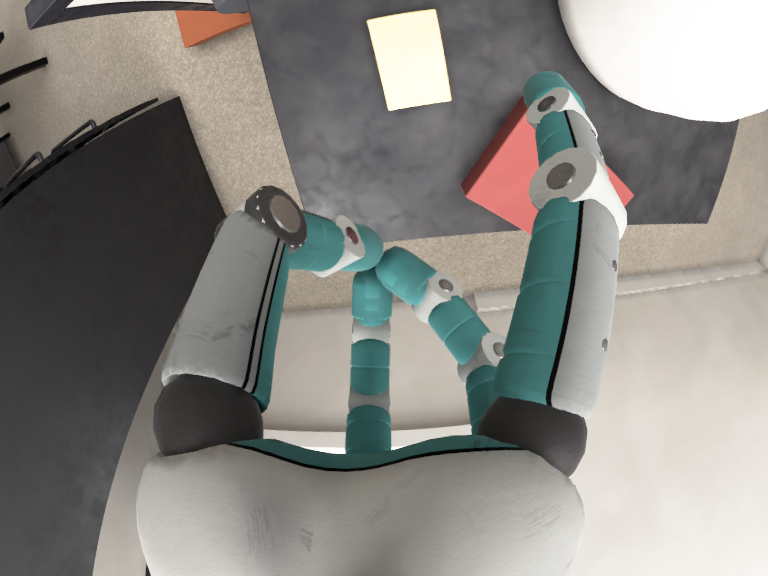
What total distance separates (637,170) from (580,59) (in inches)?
6.39

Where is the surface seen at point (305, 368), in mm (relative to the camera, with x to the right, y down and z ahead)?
(-272, 279, 1076)

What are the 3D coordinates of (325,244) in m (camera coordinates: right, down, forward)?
(-0.017, -0.012, 0.091)

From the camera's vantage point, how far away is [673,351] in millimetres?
844

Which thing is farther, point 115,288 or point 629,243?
point 629,243

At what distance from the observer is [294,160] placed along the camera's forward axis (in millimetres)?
313

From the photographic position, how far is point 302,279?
117.0 centimetres

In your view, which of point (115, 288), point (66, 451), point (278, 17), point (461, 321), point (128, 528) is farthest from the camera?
point (128, 528)

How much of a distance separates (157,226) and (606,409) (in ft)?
4.425

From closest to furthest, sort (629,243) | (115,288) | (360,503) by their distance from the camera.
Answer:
(360,503)
(115,288)
(629,243)

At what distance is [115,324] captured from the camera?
1.627 feet

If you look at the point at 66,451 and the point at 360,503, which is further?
the point at 66,451

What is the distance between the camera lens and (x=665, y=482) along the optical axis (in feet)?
1.819

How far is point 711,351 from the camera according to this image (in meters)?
0.785

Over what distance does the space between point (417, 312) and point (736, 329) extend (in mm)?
1692

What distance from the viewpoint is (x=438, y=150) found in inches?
12.02

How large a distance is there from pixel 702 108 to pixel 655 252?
50.56 inches

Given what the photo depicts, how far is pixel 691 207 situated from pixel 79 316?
103.8cm

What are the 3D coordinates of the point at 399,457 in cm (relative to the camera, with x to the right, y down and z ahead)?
(0.2, 2.3, 3.9)

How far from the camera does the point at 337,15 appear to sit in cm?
21.2

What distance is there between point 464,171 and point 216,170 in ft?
2.768

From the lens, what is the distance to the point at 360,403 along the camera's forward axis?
0.434ft

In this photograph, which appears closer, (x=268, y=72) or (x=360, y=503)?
(x=360, y=503)
